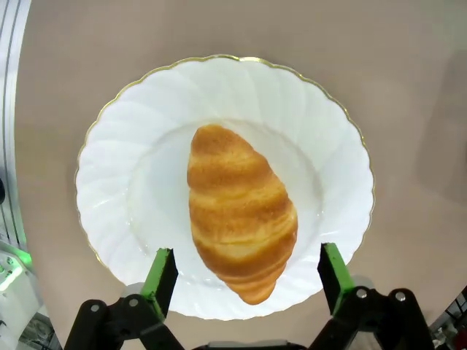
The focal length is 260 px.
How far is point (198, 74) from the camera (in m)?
0.140
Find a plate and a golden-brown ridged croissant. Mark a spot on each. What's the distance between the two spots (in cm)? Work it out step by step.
Plate: at (132, 187), depth: about 17.6 cm
Golden-brown ridged croissant: at (242, 211), depth: about 14.5 cm
Difference across the image: about 7.7 cm
Depth difference = 17.6 - 14.5 = 3.1 cm
Distance = sqrt(difference across the image^2 + depth difference^2) = sqrt(7.7^2 + 3.1^2) = 8.3 cm
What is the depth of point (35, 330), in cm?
230.9
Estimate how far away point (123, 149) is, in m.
0.161
